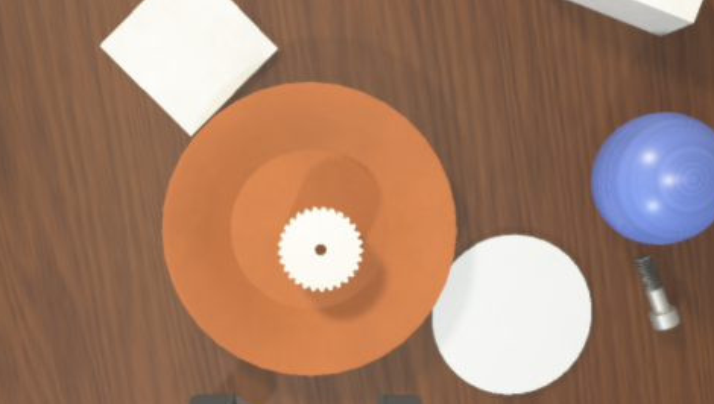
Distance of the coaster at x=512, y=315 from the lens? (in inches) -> 17.1 in
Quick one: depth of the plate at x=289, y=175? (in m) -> 0.423 m
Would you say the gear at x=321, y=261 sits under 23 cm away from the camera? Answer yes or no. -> No
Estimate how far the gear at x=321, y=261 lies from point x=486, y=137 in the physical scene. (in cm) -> 12.2 cm
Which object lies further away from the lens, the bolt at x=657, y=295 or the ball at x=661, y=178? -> The bolt
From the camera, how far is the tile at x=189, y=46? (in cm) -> 41.7 cm
